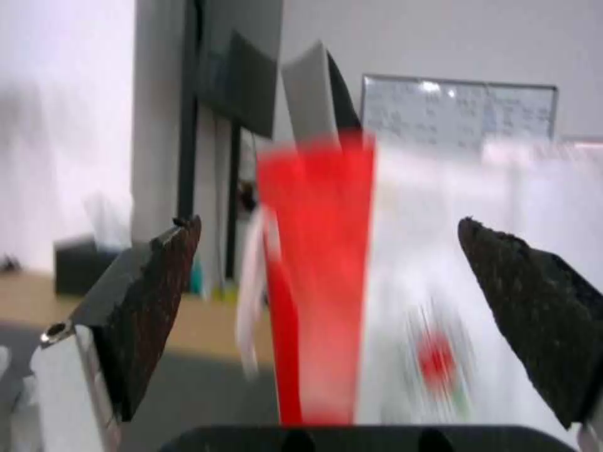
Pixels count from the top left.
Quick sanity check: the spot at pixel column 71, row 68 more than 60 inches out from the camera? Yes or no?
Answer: No.
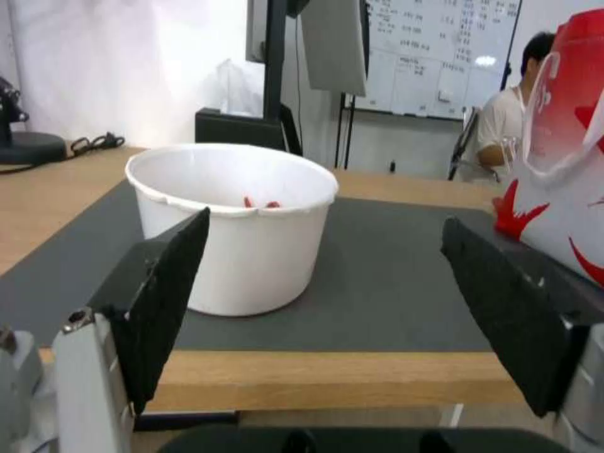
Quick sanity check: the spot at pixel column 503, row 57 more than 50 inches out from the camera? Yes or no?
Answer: Yes.
